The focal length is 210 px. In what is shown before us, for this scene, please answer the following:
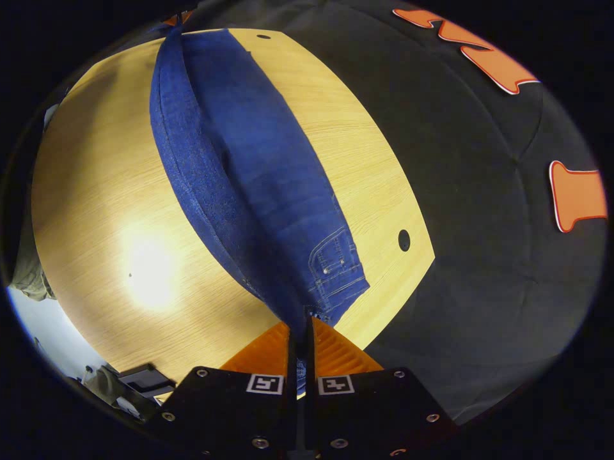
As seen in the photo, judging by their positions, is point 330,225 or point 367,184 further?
point 367,184

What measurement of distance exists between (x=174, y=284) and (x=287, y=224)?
169 mm

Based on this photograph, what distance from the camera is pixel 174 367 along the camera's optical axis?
160 mm

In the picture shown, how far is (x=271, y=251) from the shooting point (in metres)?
0.251

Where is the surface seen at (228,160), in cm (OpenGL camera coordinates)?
(-10.1, 10.2, -23.9)

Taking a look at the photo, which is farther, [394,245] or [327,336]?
[394,245]

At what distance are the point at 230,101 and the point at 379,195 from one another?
0.345 m

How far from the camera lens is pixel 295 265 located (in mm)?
272

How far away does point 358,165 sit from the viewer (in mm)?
390

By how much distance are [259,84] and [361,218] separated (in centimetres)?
34.1

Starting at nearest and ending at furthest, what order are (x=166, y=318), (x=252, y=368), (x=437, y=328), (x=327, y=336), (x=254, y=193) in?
(x=252, y=368) < (x=327, y=336) < (x=166, y=318) < (x=254, y=193) < (x=437, y=328)

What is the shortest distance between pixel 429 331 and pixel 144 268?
71.5 cm

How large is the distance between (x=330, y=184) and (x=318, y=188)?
3.4cm

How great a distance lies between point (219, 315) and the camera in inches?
8.20

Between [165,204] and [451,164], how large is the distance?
1.815ft

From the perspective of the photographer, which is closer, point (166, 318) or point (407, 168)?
point (166, 318)

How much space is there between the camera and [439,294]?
498mm

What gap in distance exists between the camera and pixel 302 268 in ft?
0.903

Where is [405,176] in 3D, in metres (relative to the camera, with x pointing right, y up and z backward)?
(0.264, 0.163, -0.493)

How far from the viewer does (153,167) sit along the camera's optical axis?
0.625 feet

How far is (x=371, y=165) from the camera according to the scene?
41.5 cm

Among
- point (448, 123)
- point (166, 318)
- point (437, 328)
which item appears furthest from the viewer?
point (437, 328)

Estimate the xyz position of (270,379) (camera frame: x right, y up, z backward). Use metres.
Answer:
(-0.014, -0.067, -0.061)
